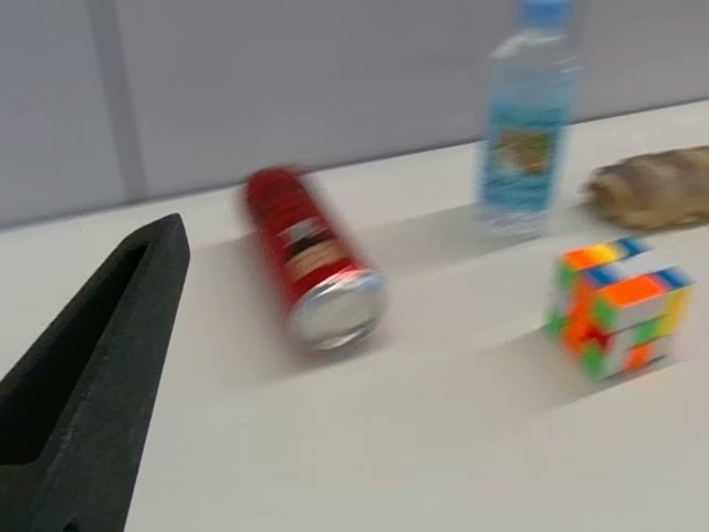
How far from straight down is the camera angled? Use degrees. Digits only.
54
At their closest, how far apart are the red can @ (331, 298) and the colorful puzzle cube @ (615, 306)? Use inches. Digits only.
4.1
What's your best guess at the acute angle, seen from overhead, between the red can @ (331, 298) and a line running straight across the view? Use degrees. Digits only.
64
